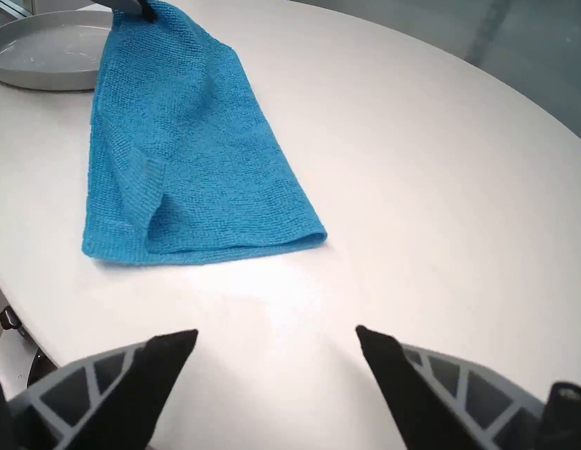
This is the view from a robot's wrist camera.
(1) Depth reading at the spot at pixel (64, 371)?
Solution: Roughly 77 millimeters from the viewpoint.
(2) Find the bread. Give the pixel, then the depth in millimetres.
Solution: I can't find the bread in this picture.
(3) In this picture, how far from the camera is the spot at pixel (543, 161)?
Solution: 420 millimeters from the camera.
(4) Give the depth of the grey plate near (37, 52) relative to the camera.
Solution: About 292 millimeters.
